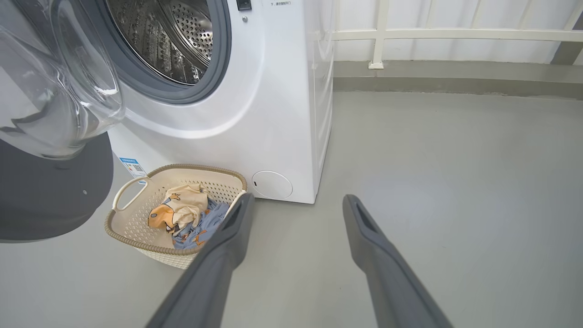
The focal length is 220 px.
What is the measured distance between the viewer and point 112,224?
18.30 inches

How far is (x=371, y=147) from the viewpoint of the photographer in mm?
761

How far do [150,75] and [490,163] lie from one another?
0.924 metres

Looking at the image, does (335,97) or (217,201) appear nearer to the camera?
(217,201)

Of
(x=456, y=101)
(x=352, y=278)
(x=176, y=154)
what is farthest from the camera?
(x=456, y=101)

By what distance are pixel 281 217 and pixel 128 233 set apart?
346 mm

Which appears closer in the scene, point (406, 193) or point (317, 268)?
point (317, 268)

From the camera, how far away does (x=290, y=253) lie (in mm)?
504

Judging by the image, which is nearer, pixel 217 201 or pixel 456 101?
pixel 217 201

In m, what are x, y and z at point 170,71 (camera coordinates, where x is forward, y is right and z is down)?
(0.539, -0.287, -0.217)

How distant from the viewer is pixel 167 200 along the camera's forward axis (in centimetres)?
52.2

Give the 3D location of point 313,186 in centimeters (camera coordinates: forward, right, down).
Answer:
(52.7, 5.4, 5.6)

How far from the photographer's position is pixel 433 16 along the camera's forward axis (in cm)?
95.8

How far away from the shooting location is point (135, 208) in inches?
20.57

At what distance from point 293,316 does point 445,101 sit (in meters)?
0.997

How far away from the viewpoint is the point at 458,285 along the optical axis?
412mm

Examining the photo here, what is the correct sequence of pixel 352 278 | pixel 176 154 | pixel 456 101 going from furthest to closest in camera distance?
pixel 456 101 > pixel 176 154 > pixel 352 278

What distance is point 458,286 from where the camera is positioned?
411 mm

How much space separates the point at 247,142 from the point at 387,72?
2.939ft

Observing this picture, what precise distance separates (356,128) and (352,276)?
0.551 m

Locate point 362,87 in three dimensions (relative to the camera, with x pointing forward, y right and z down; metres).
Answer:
(1.070, 0.342, -0.356)

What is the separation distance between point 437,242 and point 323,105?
0.398 meters

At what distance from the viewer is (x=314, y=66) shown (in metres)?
0.396
